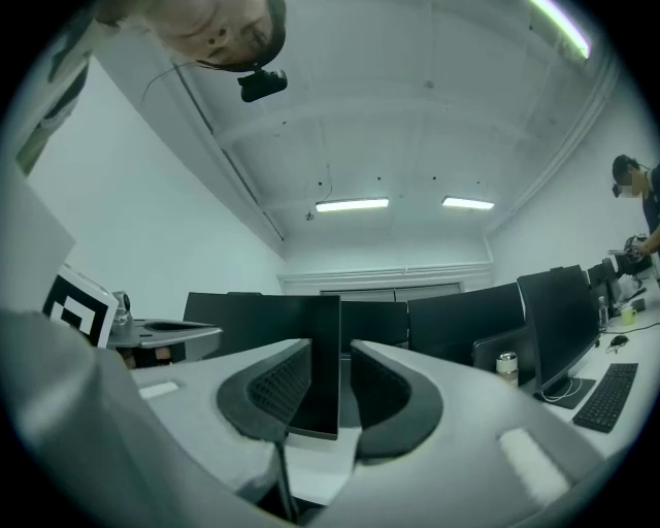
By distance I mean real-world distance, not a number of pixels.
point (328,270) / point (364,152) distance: 2.4 m
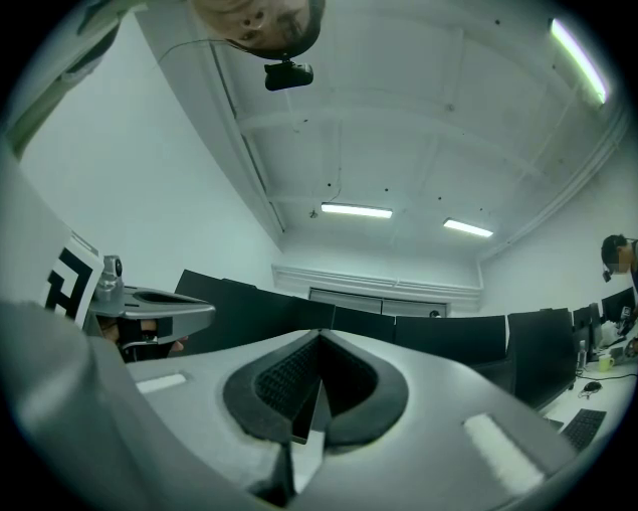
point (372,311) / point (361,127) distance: 3.6 m
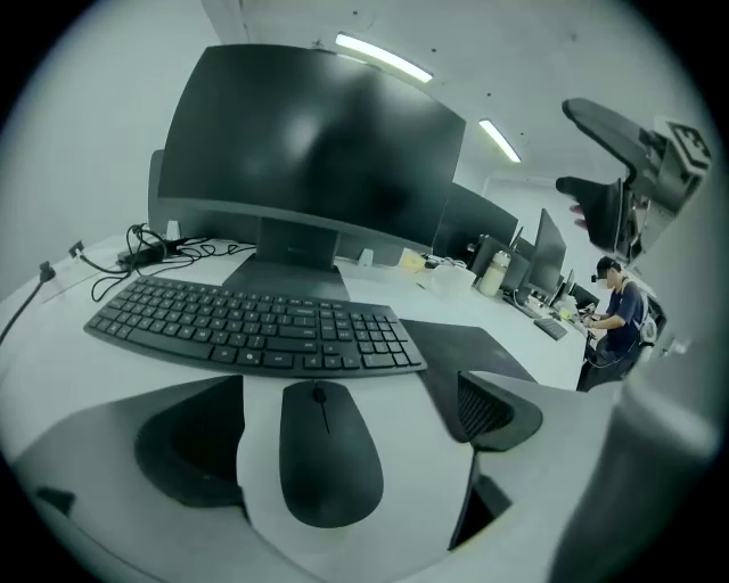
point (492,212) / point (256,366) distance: 1.2 m
